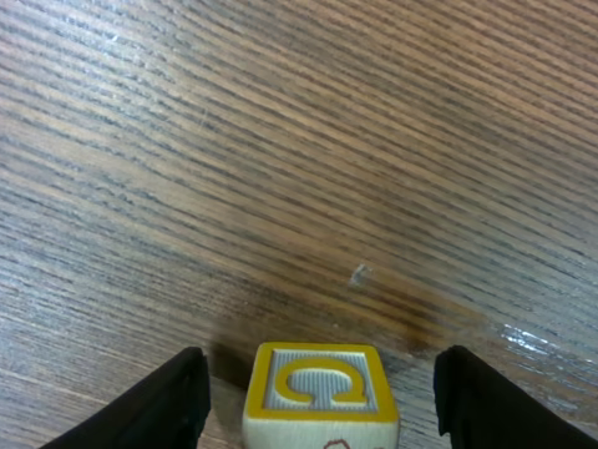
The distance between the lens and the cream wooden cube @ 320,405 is 7.9 centimeters.
